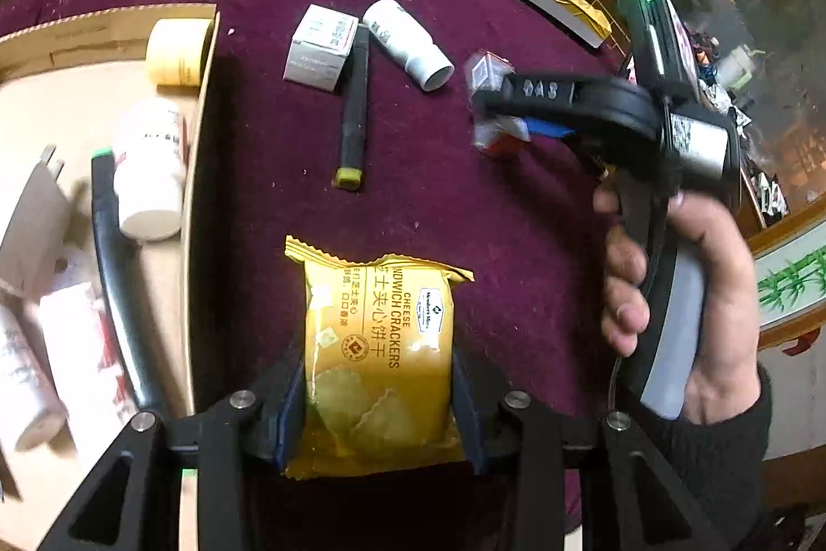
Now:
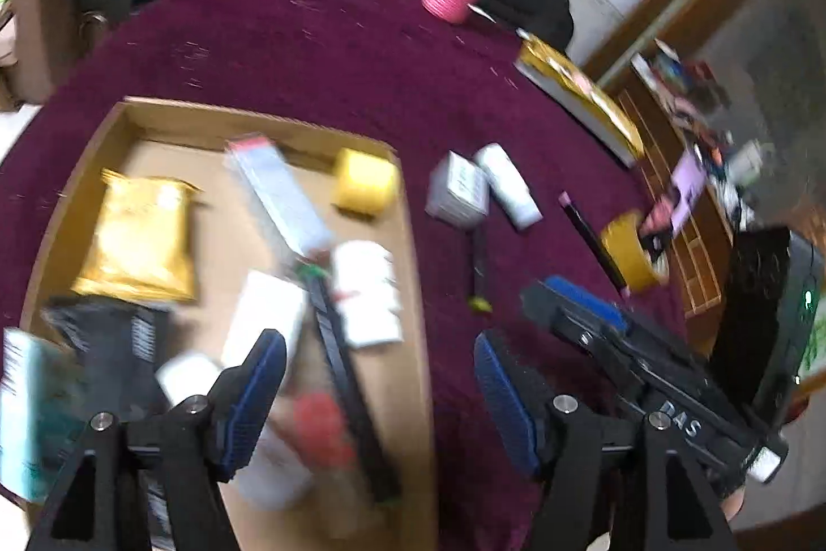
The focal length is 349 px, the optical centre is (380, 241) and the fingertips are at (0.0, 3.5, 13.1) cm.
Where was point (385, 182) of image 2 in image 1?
[199, 41]
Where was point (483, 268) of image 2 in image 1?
[352, 128]
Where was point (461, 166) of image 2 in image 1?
[320, 13]
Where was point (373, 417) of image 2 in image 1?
[154, 328]
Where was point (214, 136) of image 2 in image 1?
[49, 54]
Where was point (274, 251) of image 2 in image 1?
[83, 146]
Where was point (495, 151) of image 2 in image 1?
[386, 4]
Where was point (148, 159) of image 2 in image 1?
[1, 97]
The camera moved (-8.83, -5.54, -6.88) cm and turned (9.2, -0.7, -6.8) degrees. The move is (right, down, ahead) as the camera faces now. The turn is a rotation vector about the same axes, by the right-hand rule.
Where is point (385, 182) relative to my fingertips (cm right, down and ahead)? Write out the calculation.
In image 1: (199, 41)
Lens distortion: too large to triangulate
Depth ≈ 22.9 cm
Right of the camera = (x - centre x) · depth / focal length = (385 - 380) · 22.9 / 349 = 0.3 cm
Down from the camera = (y - centre y) · depth / focal length = (182 - 241) · 22.9 / 349 = -3.9 cm
Offset = (right, down, depth) - fingertips = (0.3, -3.9, 22.9) - (0.0, 3.5, 13.1) = (0.3, -7.4, 9.8) cm
Between the fingers? no
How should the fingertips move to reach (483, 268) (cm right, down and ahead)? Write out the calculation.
In image 1: (352, 128)
Lens distortion: small
Without the rotation = (352, 128) rotated by (-9.2, 0.7, 6.8) degrees = (367, 185)
Parallax in x = 367 - 483 = -116 px
Pixels from centre = 367 - 380 = -13 px
Depth = (focal length · move right - pixels from centre · move ahead) / parallax = (349 · (-8.83) - (-13) · (-6.88)) / (-116) = (-3081.67 - 89.44) / (-116) = -3171.11 / (-116) = 27.3 cm
Right of the camera ≈ 8.3 cm
Down from the camera ≈ 2.2 cm
Offset = (right, down, depth) - fingertips = (8.3, 2.2, 27.3) - (0.0, 3.5, 13.1) = (8.3, -1.3, 14.2) cm
Between the fingers? no
